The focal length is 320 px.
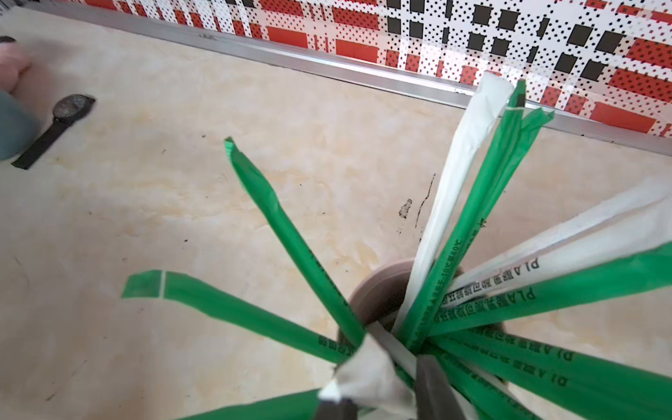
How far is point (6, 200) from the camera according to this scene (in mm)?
427

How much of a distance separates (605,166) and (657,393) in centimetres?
31.6

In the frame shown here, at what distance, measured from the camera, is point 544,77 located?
369 mm

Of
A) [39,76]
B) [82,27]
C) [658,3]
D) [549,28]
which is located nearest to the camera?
[658,3]

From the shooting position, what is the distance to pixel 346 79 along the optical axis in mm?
441

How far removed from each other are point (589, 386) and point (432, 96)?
359 mm

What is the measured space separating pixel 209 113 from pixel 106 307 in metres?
0.232

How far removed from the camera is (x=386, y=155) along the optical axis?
0.366 m

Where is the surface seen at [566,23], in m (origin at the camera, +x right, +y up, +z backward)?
(0.248, 0.188, -0.312)

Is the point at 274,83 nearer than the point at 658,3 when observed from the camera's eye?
No

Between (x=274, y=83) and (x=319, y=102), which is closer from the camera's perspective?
(x=319, y=102)

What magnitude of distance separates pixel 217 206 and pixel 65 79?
1.101 feet

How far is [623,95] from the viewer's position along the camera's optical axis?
33.1 centimetres

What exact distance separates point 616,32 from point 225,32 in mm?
546

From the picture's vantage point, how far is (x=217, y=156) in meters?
0.408

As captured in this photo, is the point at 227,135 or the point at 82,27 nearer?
the point at 227,135

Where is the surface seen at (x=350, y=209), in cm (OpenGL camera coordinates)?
(1.8, 0.1, -34.4)

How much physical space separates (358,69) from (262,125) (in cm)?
15.3

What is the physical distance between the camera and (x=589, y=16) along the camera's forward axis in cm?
29.6

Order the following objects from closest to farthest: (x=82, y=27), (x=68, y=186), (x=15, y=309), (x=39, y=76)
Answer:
(x=15, y=309) → (x=68, y=186) → (x=39, y=76) → (x=82, y=27)

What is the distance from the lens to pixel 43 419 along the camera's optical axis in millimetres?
308

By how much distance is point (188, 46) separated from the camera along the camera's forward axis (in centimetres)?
51.5

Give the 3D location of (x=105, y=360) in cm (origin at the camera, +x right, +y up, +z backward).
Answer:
(-20.0, -12.4, -32.1)
